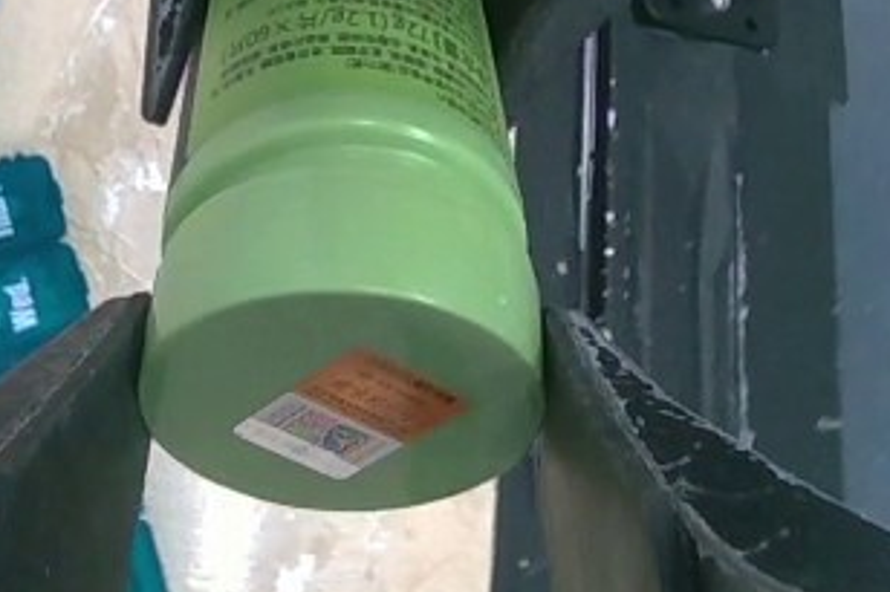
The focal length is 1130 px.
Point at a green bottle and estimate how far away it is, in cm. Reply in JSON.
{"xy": [345, 319], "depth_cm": 12.1}
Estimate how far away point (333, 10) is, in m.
0.16
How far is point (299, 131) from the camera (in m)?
0.14
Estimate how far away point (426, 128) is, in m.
0.14
